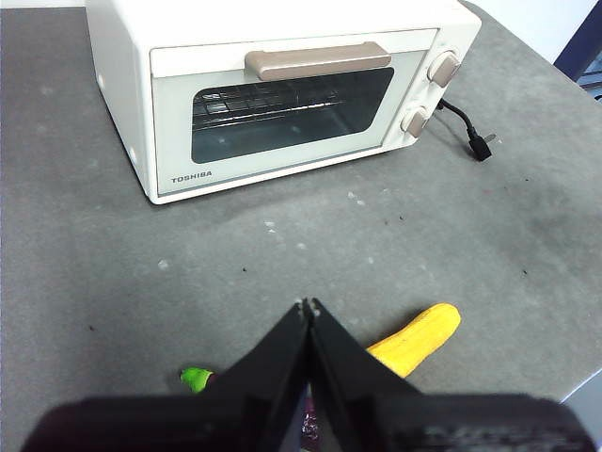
[INFO] forward gap from the jaw tips along the gripper's axis to the beige bar handle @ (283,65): 263 millimeters
[INFO] the beige bar handle horizontal offset from tool tip: Left: 21 millimeters
